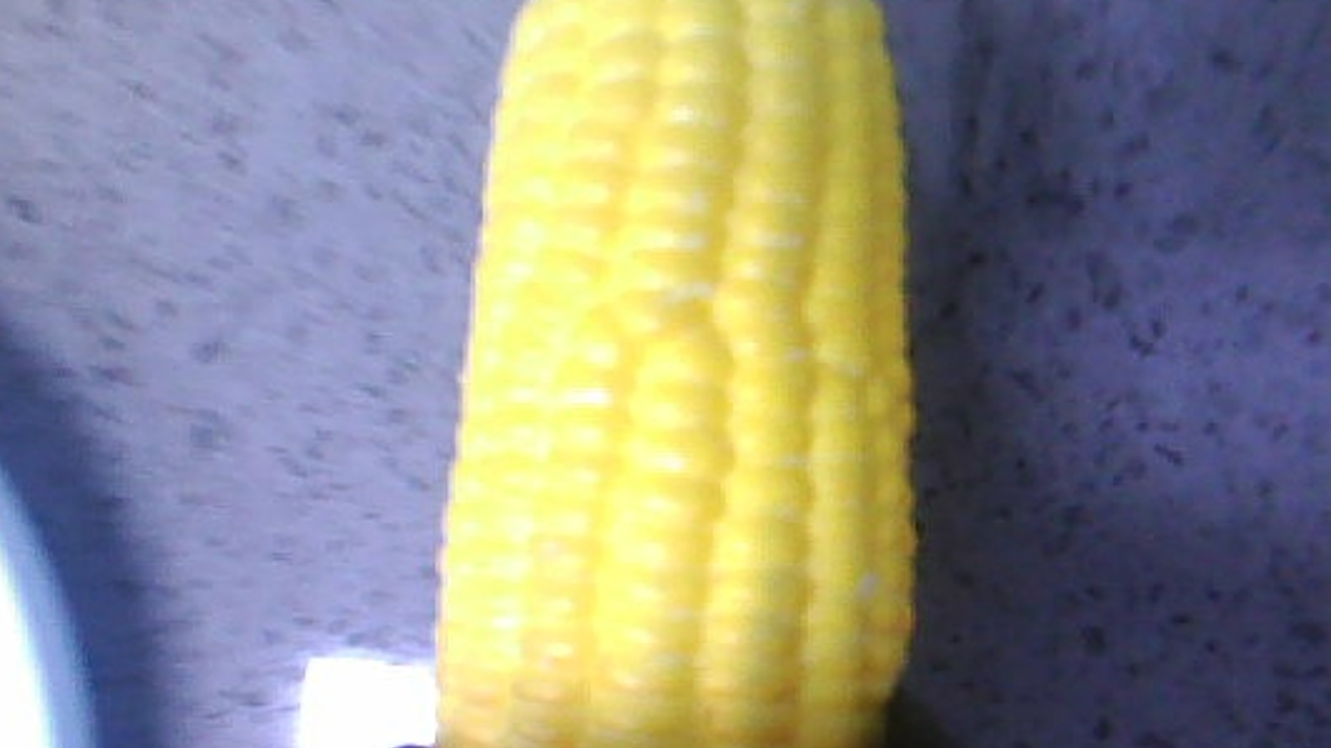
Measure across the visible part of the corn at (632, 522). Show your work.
Actual size ~ 4.2 cm
Endpoints: (446, 522), (911, 522)
Size in the image = 911 - 446 = 465 px
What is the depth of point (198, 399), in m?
0.186
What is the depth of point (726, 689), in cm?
9.9
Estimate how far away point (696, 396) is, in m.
0.101
